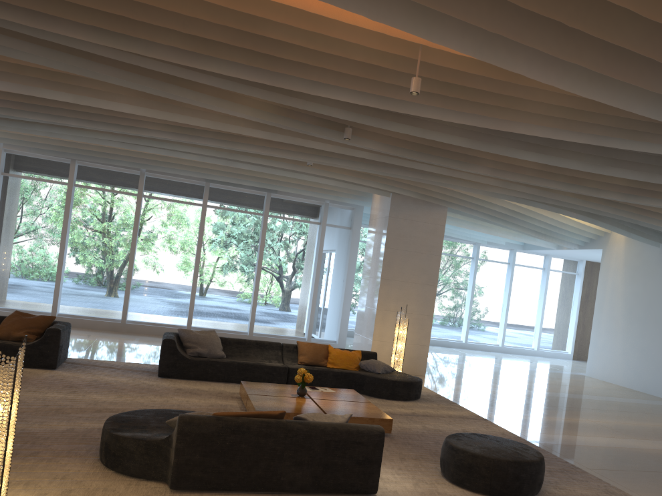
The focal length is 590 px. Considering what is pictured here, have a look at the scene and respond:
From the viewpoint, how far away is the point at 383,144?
25.7ft

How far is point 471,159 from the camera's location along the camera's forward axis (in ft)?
26.9

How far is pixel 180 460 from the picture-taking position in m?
4.38

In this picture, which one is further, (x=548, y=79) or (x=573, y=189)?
(x=573, y=189)

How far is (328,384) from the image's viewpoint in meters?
9.13

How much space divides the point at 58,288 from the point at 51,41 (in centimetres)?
836

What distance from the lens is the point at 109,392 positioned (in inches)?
286

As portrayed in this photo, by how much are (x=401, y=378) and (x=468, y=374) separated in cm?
445

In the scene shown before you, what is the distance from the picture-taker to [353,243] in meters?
14.2

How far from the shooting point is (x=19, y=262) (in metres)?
12.6

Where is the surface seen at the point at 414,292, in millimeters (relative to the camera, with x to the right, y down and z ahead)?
(1710, 913, 11985)

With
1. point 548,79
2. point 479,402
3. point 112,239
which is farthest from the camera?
point 112,239

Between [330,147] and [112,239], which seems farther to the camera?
[112,239]

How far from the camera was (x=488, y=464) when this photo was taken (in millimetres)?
5120

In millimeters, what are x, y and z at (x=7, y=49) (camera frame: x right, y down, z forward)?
(-3150, -1931, 6028)

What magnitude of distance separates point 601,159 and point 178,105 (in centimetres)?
535

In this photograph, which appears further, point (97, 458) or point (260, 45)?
point (260, 45)

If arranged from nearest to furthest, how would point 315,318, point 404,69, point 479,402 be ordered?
point 404,69 → point 479,402 → point 315,318

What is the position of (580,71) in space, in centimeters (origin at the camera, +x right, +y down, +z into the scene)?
(201, -142, 481)

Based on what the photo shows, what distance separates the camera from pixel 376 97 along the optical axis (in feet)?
19.5

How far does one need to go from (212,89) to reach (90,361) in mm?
4848

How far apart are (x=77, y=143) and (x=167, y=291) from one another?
11.7 ft

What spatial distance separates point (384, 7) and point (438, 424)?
5475 millimetres
